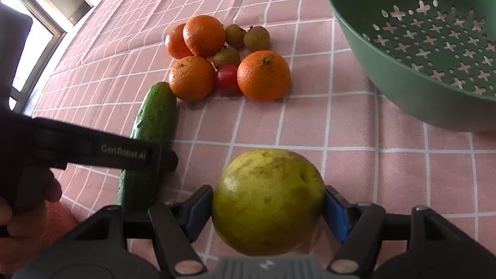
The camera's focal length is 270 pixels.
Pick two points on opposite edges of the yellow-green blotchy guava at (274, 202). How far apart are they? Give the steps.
True span ~ 5.1 cm
Edges: (212, 202), (323, 202)
Span in pixels = 323 - 212 = 111 px
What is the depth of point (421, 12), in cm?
21.9
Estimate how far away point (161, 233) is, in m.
0.071
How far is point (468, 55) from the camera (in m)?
0.184
